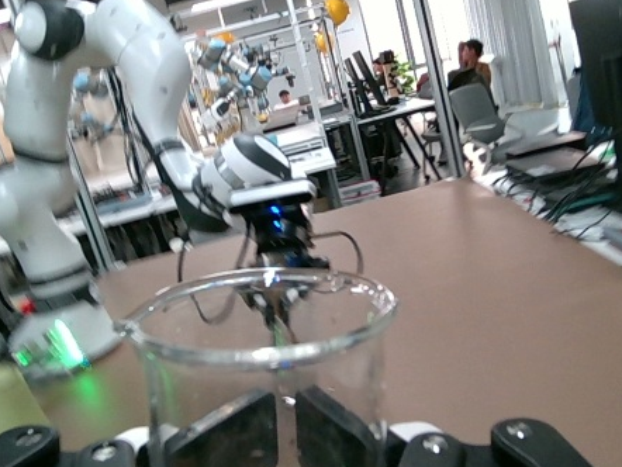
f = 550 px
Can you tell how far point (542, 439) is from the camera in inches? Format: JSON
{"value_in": 4.0}

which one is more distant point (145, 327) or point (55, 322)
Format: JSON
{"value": "point (55, 322)"}

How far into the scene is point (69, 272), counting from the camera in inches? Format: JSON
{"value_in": 41.4}

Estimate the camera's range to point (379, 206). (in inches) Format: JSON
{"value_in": 65.3}

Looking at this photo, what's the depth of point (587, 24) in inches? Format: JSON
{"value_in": 46.4}

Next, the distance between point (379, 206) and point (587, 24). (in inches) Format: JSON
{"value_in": 29.4}

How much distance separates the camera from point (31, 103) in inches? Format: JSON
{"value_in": 35.1}

